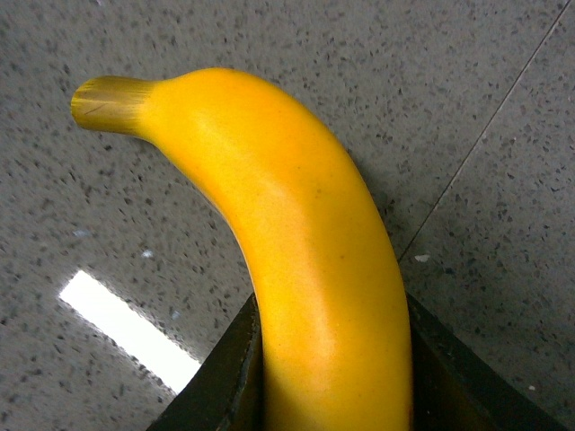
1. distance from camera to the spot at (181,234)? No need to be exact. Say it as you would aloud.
Five inches.
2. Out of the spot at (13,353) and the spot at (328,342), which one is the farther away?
The spot at (13,353).
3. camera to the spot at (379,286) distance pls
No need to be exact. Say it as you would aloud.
Three inches.
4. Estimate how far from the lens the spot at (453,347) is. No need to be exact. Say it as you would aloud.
Three inches.
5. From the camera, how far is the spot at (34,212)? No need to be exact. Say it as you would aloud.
Five inches.
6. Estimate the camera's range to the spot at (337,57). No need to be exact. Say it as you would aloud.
Five inches.
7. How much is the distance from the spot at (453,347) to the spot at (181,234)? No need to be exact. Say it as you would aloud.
Four inches.
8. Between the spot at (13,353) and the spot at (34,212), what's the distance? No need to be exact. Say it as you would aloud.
Two inches.
